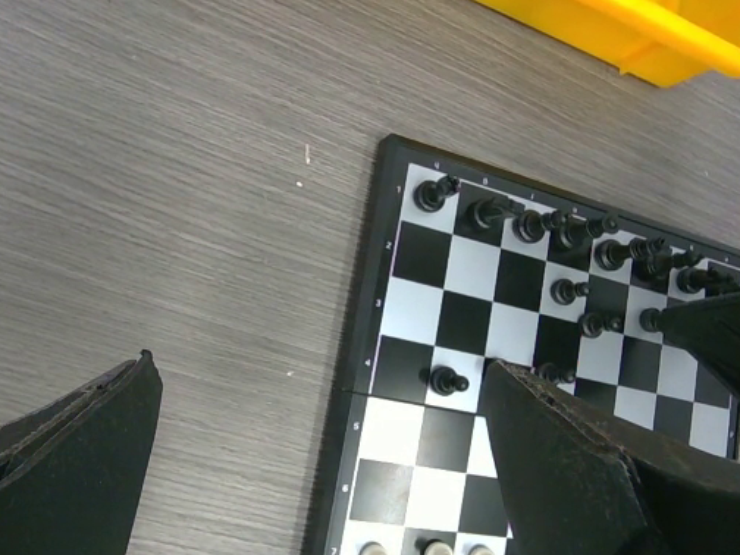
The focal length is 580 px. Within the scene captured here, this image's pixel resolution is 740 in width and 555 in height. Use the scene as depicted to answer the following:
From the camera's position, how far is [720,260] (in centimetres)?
39.5

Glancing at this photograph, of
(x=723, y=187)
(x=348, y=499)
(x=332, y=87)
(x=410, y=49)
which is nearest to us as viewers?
(x=348, y=499)

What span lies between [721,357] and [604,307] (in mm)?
67

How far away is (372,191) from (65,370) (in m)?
0.180

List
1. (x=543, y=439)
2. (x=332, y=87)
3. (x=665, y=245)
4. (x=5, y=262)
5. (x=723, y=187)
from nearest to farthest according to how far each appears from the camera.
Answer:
(x=543, y=439) < (x=5, y=262) < (x=332, y=87) < (x=665, y=245) < (x=723, y=187)

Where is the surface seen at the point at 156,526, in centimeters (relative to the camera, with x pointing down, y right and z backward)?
(12.0, -10.3, -26.5)

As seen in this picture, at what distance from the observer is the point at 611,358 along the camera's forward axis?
1.157 feet

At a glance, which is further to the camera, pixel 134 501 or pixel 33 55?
pixel 33 55

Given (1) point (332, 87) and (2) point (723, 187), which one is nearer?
(1) point (332, 87)

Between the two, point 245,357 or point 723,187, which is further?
point 723,187

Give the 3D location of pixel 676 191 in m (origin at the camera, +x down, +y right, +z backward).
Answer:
(-0.059, 0.210, -0.409)

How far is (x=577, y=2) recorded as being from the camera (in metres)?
0.338

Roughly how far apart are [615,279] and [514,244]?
0.244 ft

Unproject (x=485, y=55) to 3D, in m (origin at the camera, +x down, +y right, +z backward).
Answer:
(-0.136, 0.070, -0.365)

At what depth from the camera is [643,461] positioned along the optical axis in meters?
0.083

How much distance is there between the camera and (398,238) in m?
0.311

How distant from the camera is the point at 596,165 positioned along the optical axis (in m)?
0.387

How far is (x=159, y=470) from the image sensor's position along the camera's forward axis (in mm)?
269

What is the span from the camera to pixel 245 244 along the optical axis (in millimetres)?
297

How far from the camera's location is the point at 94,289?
268 millimetres

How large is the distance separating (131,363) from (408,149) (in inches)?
8.74

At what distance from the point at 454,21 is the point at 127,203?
223 mm

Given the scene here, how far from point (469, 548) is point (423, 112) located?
246 millimetres
